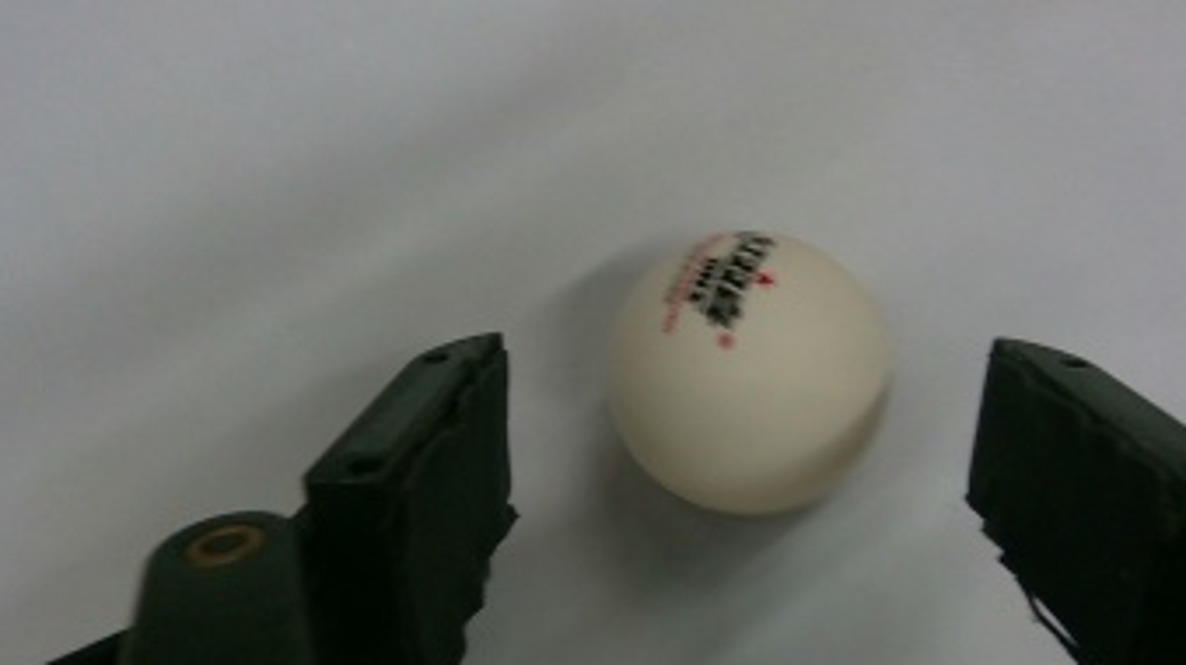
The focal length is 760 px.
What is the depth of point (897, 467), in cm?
12.8
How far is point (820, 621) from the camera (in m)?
0.124
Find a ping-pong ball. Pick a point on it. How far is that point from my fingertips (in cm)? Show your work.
Where the fingertips would meet: at (744, 408), depth ≈ 11.2 cm
Ping-pong ball: at (750, 330), depth ≈ 9.2 cm
Forward = object depth - fingertip depth = 9.2 - 11.2 = -2.0 cm
Right of the fingertips ≈ -0.1 cm
Down from the fingertips ≈ -1.1 cm
Straight-line distance = sqrt(forward^2 + right^2 + down^2) = sqrt((-2.0)^2 + (-0.1)^2 + (-1.1)^2) = 2.3 cm
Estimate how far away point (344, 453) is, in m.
0.071
